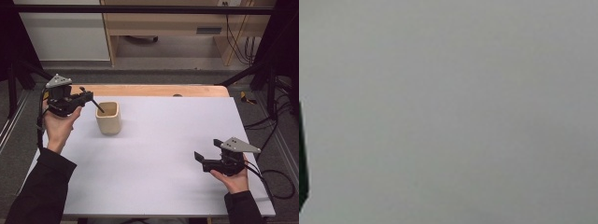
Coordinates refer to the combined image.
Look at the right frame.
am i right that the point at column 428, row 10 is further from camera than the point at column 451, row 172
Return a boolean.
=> True
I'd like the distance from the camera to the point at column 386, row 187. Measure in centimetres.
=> 22.3cm.
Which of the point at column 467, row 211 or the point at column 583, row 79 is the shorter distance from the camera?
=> The point at column 467, row 211.
